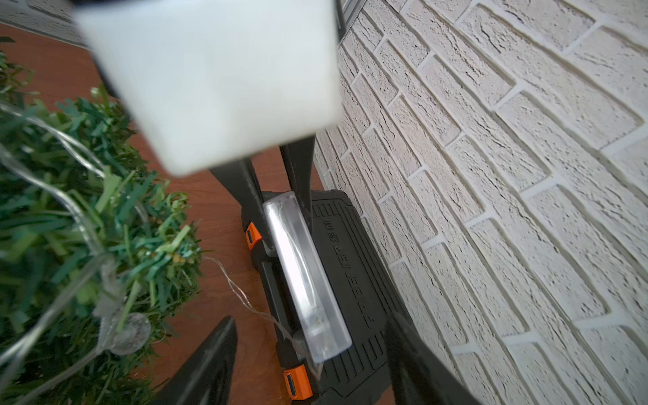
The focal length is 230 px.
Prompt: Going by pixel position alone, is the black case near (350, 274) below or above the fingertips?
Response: Above.

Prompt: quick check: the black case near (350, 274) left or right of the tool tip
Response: Right.

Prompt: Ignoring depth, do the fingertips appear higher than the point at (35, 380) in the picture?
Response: Yes.

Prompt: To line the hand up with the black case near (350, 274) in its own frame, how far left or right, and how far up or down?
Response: Right 2.8in, down 9.2in.

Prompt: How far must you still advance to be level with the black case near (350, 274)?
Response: Roughly 10.8in.

